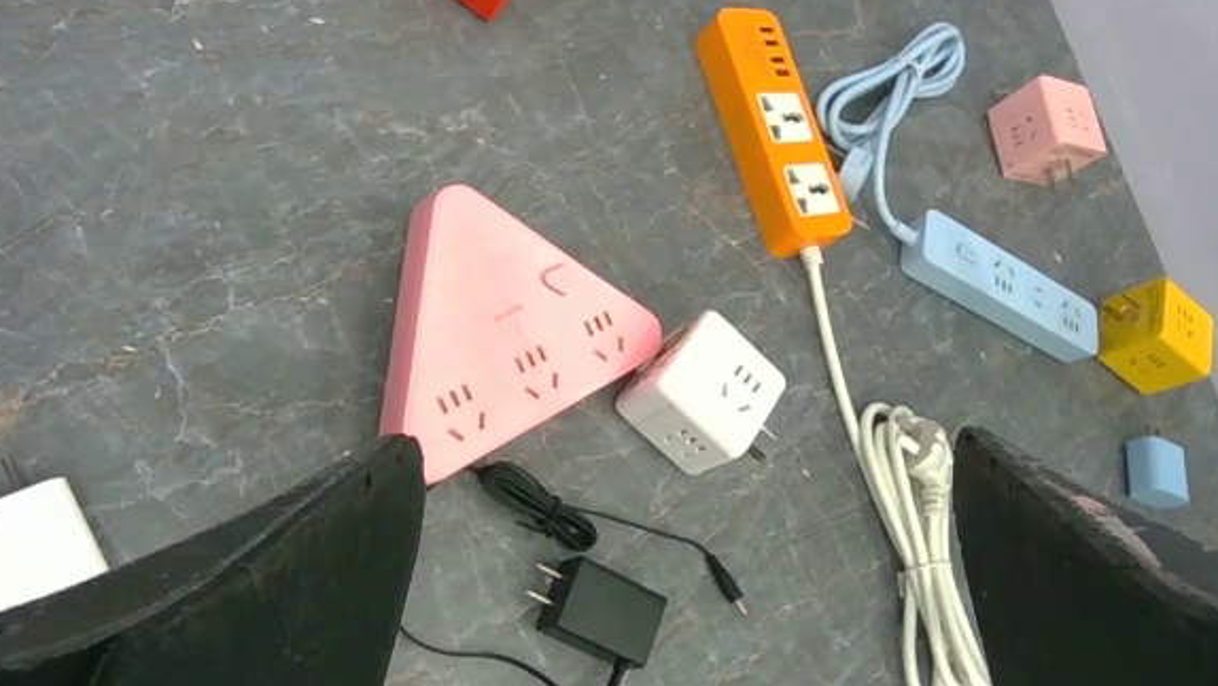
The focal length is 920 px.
When handing tools across in bottom-to-top image order, which of the white charger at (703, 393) or the orange power strip at (745, 56) passes over last? Answer: the orange power strip
To pass between the pink triangular power strip at (520, 332) and the white charger without going around either, which side of the white charger should the fingers skim past, left or right? Answer: left
Sweeping across the picture rightward, which of the pink triangular power strip at (520, 332) or the orange power strip at (745, 56) gets touched first? Answer: the pink triangular power strip
